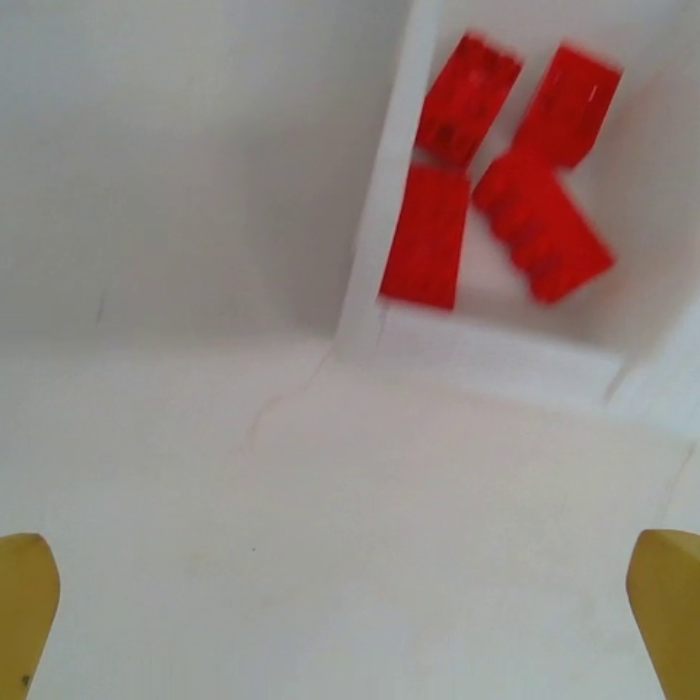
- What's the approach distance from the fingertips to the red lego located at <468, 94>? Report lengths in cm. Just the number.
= 20.5
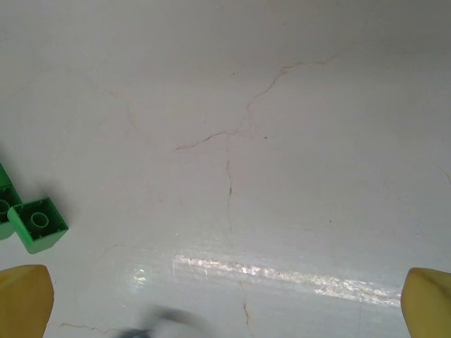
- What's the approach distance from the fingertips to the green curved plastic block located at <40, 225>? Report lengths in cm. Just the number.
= 14.6
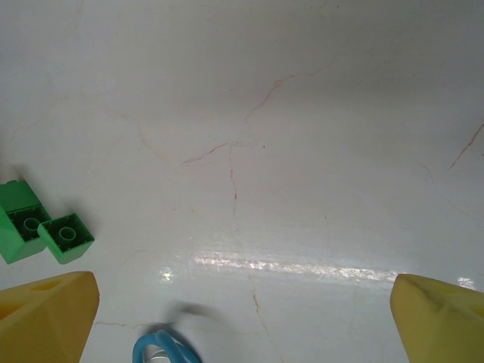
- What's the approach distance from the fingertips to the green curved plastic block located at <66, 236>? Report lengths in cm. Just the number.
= 13.1
